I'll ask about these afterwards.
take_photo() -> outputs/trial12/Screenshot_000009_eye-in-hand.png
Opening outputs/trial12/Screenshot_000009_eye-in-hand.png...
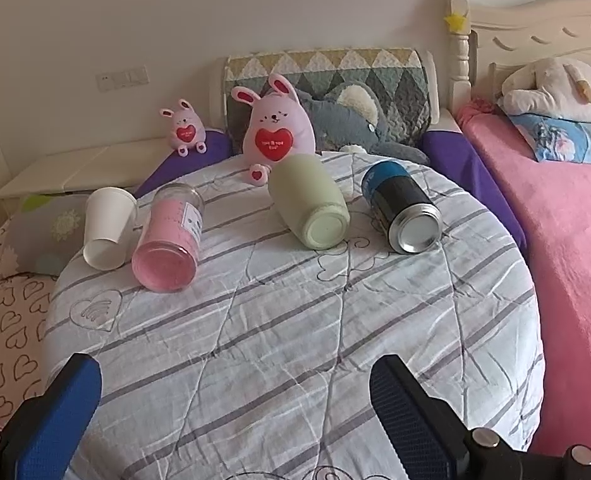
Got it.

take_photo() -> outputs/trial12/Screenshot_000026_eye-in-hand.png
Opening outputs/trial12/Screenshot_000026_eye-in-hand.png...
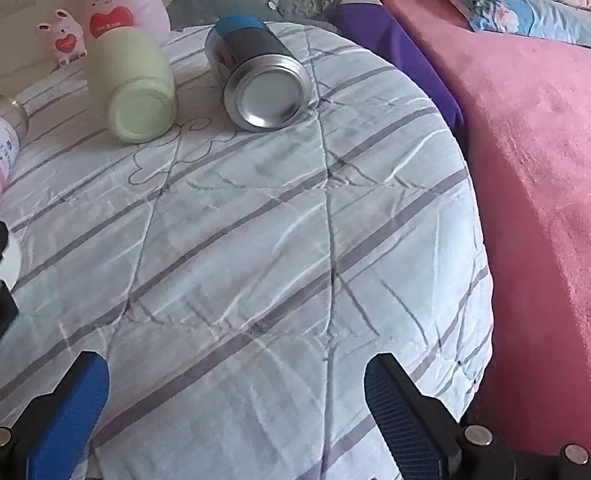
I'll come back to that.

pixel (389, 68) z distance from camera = 35 centimeters.
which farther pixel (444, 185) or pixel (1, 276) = Pixel (444, 185).
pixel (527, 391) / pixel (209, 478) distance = 43 centimeters.
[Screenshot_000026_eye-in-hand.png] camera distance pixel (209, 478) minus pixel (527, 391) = -26 centimeters.
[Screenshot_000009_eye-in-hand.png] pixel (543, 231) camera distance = 68 centimeters.
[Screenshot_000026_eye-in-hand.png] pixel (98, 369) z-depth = 10 centimeters.
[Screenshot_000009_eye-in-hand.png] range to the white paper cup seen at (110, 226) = 43 centimeters.
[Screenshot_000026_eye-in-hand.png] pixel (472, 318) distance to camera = 24 centimeters.
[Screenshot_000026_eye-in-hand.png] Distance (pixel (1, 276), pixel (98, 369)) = 14 centimeters.
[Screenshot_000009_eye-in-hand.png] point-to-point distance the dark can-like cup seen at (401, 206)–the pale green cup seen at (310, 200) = 10 centimeters.
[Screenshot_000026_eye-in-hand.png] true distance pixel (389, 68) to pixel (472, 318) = 24 centimeters.
